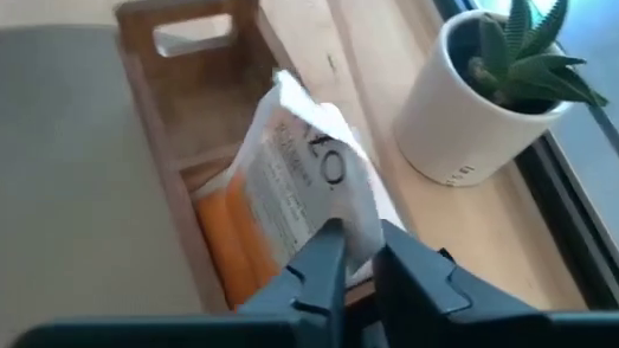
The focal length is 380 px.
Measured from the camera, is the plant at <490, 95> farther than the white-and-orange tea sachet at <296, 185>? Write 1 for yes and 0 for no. 1
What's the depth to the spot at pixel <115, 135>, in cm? 21.5
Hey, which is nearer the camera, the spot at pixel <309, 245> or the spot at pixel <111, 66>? spot at pixel <309, 245>
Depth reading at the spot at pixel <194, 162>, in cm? 16.0
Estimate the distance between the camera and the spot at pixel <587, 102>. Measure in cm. 16.6
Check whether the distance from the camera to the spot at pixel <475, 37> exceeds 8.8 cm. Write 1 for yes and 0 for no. 1
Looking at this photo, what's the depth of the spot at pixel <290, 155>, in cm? 11.1
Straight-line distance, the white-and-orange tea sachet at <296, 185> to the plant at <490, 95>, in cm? 12.5
